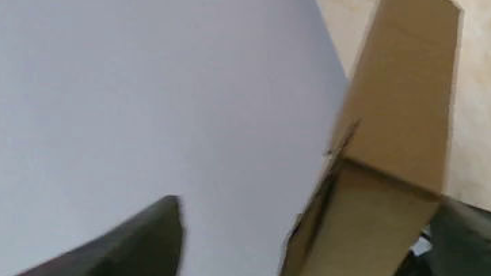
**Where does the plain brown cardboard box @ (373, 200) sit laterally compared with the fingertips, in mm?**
16 millimeters to the right.

